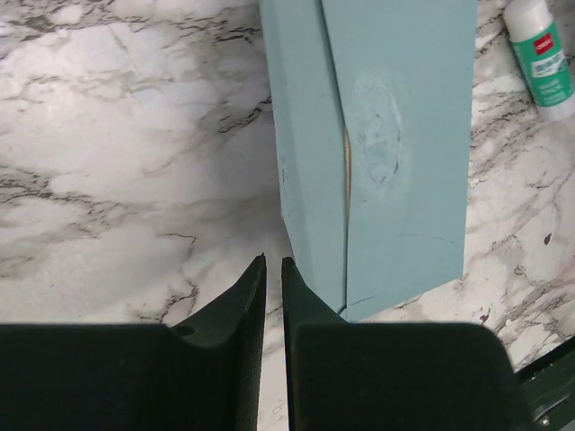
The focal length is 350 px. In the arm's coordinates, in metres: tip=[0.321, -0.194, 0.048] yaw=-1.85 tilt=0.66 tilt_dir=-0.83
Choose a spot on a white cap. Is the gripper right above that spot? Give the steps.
White cap: at (526, 17)
Going straight down, the gripper lands at: (252, 237)
Offset right in the picture ≈ 0.145 m
Offset up in the picture ≈ 0.107 m
Picture right, in the arm's axes = (cos(yaw), sin(yaw)) = (cos(-1.85), sin(-1.85)) = (-0.276, -0.961)
Picture up, in the arm's axes = (-sin(yaw), cos(yaw)) = (0.961, -0.276)
Move = offset right · picture right + offset up · picture up = 0.145 · (-0.276, -0.961) + 0.107 · (0.961, -0.276) = (0.063, -0.169) m
Target = tip + move = (0.321, -0.194) + (0.063, -0.169) = (0.384, -0.363) m
Length of the move = √(0.063² + (-0.169)²) = 0.180 m
Lined up (within 0.02 m)? 0.180 ≥ 0.02, so no
